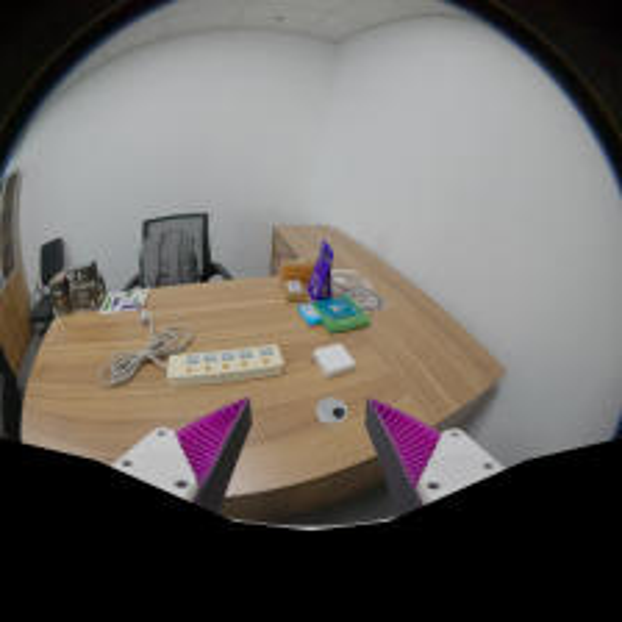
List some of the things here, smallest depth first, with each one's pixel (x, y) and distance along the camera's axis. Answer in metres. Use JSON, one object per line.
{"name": "white power strip", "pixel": [242, 362], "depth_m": 0.513}
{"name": "white cable", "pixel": [173, 340], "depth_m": 0.535}
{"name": "white square box", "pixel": [334, 359], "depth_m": 0.573}
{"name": "blue packet", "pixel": [306, 312], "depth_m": 0.729}
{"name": "green package", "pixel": [337, 315], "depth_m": 0.731}
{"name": "blue packet", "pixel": [334, 309], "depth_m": 0.750}
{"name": "purple snack bag", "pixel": [320, 279], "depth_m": 0.792}
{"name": "small brown box", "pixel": [292, 290], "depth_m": 0.810}
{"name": "small brown box", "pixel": [301, 270], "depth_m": 0.875}
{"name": "gray backpack", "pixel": [165, 259], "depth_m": 1.062}
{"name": "black office chair", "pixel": [195, 226], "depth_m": 1.204}

